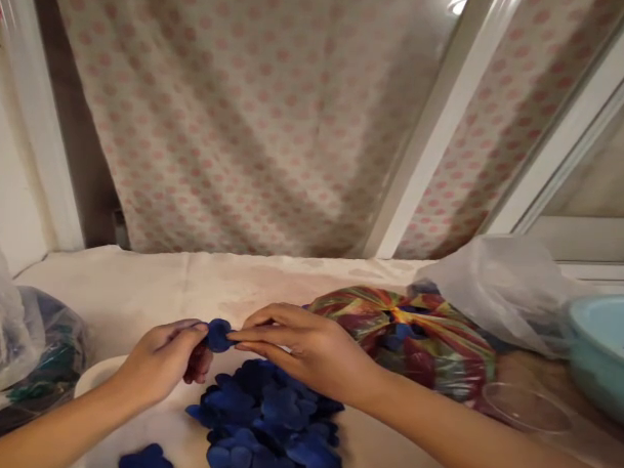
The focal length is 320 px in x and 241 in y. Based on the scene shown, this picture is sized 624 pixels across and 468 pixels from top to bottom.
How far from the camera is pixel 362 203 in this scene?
3.164 ft

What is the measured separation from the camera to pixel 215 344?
9.25 inches

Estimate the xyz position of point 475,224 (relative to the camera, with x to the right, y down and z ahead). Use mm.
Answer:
(428, -19, 1118)

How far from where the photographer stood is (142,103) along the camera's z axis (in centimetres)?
68.4

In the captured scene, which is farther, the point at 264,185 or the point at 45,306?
the point at 264,185

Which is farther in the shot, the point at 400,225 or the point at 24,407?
the point at 400,225

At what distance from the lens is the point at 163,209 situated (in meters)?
0.799

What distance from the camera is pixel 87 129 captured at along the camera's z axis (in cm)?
68.0

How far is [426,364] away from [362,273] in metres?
0.428

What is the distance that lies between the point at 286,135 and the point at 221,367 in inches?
27.52

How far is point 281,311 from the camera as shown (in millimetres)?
254

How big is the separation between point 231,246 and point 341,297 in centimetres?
52.6

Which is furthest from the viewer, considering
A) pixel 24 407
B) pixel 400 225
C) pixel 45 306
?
pixel 400 225

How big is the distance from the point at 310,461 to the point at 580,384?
1.276 feet

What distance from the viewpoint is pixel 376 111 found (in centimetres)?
84.2

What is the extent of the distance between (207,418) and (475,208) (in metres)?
1.022

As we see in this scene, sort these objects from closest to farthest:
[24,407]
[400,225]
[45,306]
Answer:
[24,407]
[45,306]
[400,225]

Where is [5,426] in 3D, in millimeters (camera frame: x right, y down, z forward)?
(-234, 200, 164)

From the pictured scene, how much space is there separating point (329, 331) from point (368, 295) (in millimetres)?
244

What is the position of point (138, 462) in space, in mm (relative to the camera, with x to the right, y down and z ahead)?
(-140, 261, 206)

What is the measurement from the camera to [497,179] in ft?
3.516

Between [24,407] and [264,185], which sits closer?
[24,407]

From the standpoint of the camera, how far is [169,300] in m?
0.502
